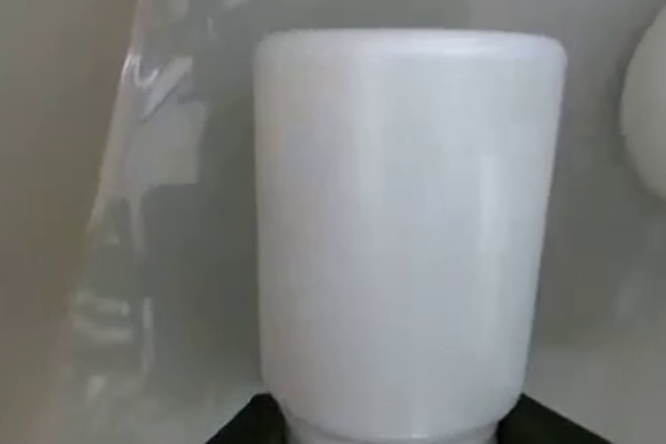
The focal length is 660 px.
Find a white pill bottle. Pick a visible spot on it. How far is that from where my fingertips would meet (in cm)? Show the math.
Where the fingertips would meet: pixel (380, 413), depth ≈ 11.0 cm
White pill bottle: pixel (406, 233), depth ≈ 7.9 cm
Ahead = object depth - fingertip depth = 7.9 - 11.0 = -3.1 cm
Right of the fingertips ≈ 0.0 cm
Down from the fingertips ≈ -2.7 cm
Straight-line distance = √(ahead² + right² + down²) = √((-3.1)² + 0.0² + (-2.7)²) = 4.1 cm
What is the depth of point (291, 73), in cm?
7.9
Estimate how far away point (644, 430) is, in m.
0.13
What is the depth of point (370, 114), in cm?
7.6
